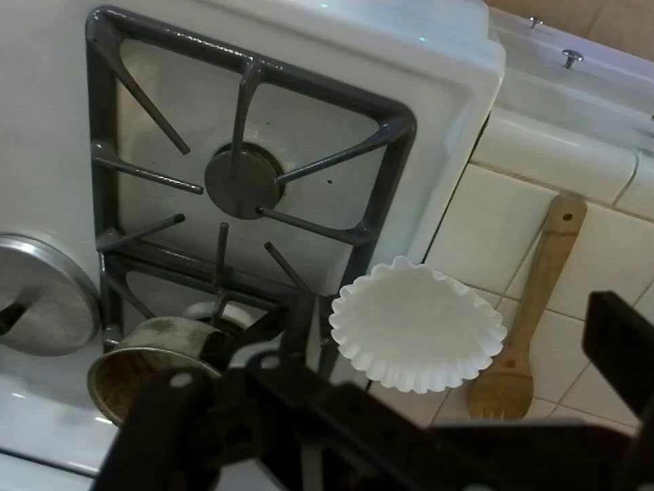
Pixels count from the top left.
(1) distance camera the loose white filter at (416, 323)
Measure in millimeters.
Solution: 482 mm or so.
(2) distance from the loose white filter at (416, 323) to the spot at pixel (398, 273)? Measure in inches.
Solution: Somewhere around 3.7 in.
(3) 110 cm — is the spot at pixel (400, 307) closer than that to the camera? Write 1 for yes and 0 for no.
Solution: 1
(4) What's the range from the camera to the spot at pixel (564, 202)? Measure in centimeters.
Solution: Depth: 38.8 cm.
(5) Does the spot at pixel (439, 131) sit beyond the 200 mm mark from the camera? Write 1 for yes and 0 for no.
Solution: 1
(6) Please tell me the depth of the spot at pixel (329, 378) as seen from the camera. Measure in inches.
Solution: Estimated at 22.3 in.
